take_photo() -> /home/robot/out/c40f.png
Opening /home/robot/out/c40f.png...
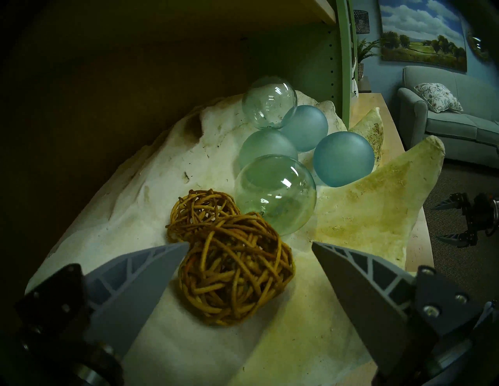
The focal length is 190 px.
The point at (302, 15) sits 289 mm from the camera.
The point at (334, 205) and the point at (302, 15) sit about 344 mm from each other.
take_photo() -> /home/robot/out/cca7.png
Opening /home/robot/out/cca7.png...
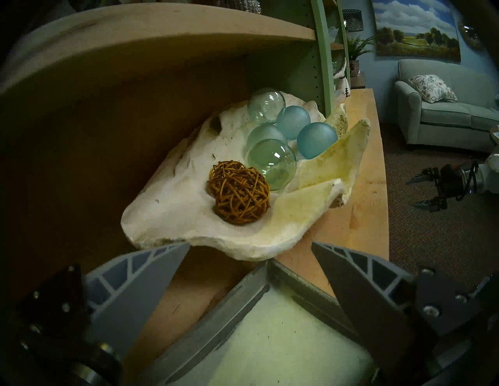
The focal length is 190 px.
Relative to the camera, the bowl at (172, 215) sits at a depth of 264 mm.
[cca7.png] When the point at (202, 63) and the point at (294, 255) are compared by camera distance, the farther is the point at (202, 63).
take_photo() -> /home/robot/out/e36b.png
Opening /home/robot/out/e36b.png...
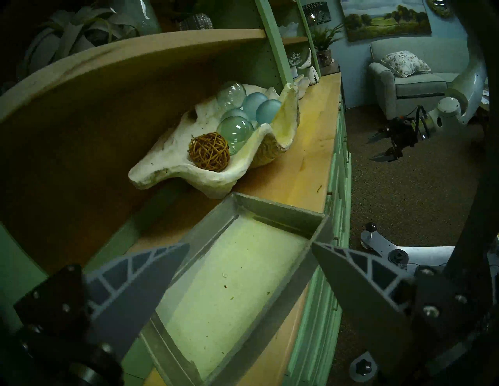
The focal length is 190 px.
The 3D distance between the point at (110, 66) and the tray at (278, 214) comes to 333 mm.
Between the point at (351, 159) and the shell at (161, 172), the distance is 1811 mm.
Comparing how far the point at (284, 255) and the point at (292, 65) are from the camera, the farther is the point at (292, 65).
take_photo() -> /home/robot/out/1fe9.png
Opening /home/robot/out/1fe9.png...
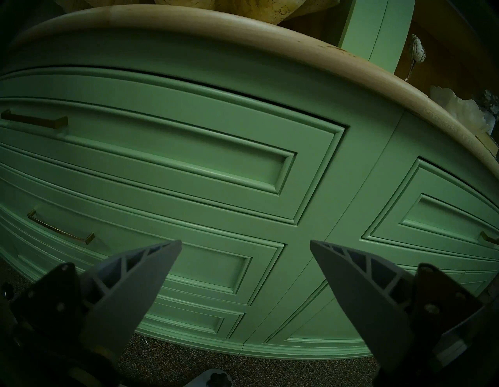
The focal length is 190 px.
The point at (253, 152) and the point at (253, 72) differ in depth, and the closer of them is the point at (253, 72).
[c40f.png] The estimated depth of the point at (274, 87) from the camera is 305 mm.
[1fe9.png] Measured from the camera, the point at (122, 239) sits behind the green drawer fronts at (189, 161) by 79 mm.
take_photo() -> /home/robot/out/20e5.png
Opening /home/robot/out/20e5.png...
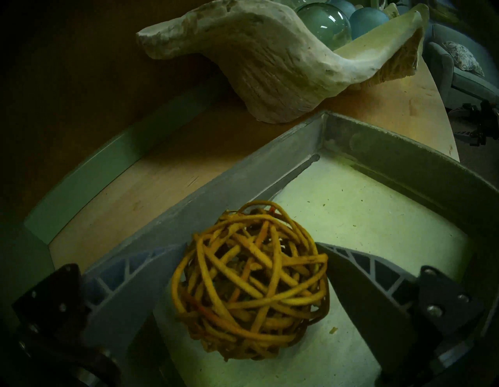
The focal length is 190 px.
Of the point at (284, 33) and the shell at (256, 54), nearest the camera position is the point at (284, 33).
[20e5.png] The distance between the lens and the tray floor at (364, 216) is 157 mm.
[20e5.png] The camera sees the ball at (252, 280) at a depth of 78 mm.
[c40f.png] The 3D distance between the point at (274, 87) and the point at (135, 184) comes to 260 mm.
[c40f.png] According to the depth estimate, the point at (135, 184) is 205 mm from the camera.
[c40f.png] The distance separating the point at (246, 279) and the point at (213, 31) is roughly 432 mm.
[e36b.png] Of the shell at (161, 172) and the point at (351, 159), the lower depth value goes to the shell at (161, 172).
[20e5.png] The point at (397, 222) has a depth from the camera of 146 mm.
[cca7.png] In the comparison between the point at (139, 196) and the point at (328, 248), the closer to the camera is the point at (328, 248).
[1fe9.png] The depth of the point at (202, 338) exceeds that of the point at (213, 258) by 209 mm.
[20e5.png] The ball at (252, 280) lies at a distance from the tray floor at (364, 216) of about 128 mm.
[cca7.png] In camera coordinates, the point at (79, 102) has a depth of 267 mm.
